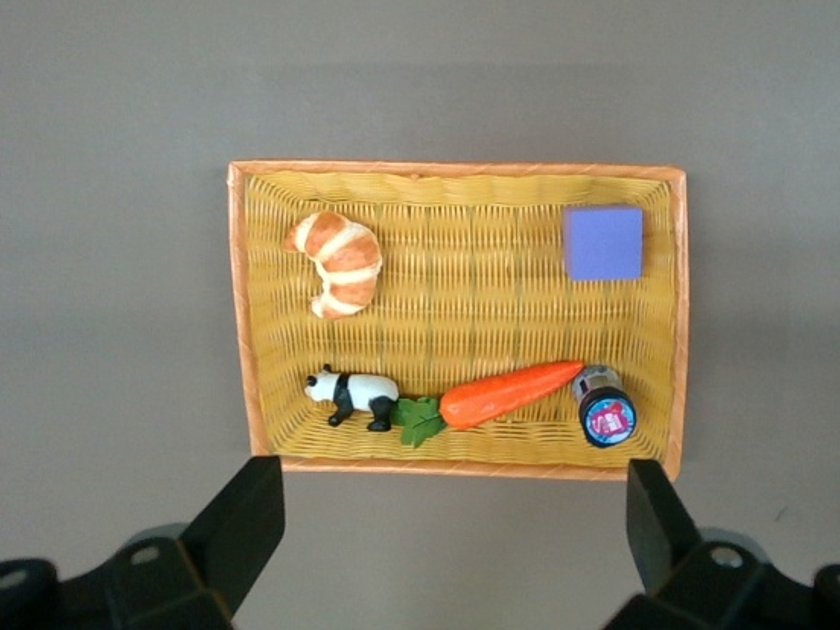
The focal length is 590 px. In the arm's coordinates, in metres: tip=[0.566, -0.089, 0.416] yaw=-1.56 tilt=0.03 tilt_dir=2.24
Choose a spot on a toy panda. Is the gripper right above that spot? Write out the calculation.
Toy panda: pixel (362, 393)
Where the gripper would land: (491, 290)
Error right in the picture: about -0.123 m
Error up in the picture: about -0.094 m
Picture right, in the arm's axes = (cos(yaw), sin(yaw)) = (cos(-1.56), sin(-1.56)) = (0.011, -1.000)
Picture up, in the arm's axes = (-sin(yaw), cos(yaw)) = (1.000, 0.011)
Move = error right * picture right + error up * picture up = -0.123 * (0.011, -1.000) + (-0.094) * (1.000, 0.011) = (-0.095, 0.122) m
Target = tip + move = (0.566, -0.089) + (-0.095, 0.122) = (0.471, 0.033) m
Distance to move = sqrt((-0.095)^2 + 0.122^2) = 0.155 m
Lined up (within 0.02 m)? 0.155 >= 0.02, so no
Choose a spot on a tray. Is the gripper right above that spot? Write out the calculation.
Tray: pixel (475, 302)
Where the gripper would land: (491, 290)
Error right in the picture: about -0.015 m
Error up in the picture: about -0.012 m
Picture right, in the arm's axes = (cos(yaw), sin(yaw)) = (cos(-1.56), sin(-1.56)) = (0.011, -1.000)
Picture up, in the arm's axes = (-sin(yaw), cos(yaw)) = (1.000, 0.011)
Move = error right * picture right + error up * picture up = -0.015 * (0.011, -1.000) + (-0.012) * (1.000, 0.011) = (-0.012, 0.015) m
Target = tip + move = (0.566, -0.089) + (-0.012, 0.015) = (0.554, -0.074) m
Distance to move = sqrt((-0.012)^2 + 0.015^2) = 0.019 m
Lined up (within 0.02 m)? 0.019 < 0.02, so yes
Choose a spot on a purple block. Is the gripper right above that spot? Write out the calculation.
Purple block: pixel (603, 235)
Where the gripper would land: (491, 290)
Error right in the picture: about 0.099 m
Error up in the picture: about 0.055 m
Picture right, in the arm's axes = (cos(yaw), sin(yaw)) = (cos(-1.56), sin(-1.56)) = (0.011, -1.000)
Picture up, in the arm's axes = (-sin(yaw), cos(yaw)) = (1.000, 0.011)
Move = error right * picture right + error up * picture up = 0.099 * (0.011, -1.000) + 0.055 * (1.000, 0.011) = (0.056, -0.098) m
Target = tip + move = (0.566, -0.089) + (0.056, -0.098) = (0.622, -0.187) m
Distance to move = sqrt(0.056^2 + (-0.098)^2) = 0.113 m
Lined up (within 0.02 m)? 0.113 >= 0.02, so no
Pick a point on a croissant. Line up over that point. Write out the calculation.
Croissant: pixel (343, 250)
Where the gripper would land: (491, 290)
Error right in the picture: about -0.130 m
Error up in the picture: about 0.044 m
Picture right, in the arm's axes = (cos(yaw), sin(yaw)) = (cos(-1.56), sin(-1.56)) = (0.011, -1.000)
Picture up, in the arm's axes = (-sin(yaw), cos(yaw)) = (1.000, 0.011)
Move = error right * picture right + error up * picture up = -0.130 * (0.011, -1.000) + 0.044 * (1.000, 0.011) = (0.043, 0.130) m
Target = tip + move = (0.566, -0.089) + (0.043, 0.130) = (0.609, 0.041) m
Distance to move = sqrt(0.043^2 + 0.130^2) = 0.137 m
Lined up before moving (within 0.02 m)? 0.137 >= 0.02, so no
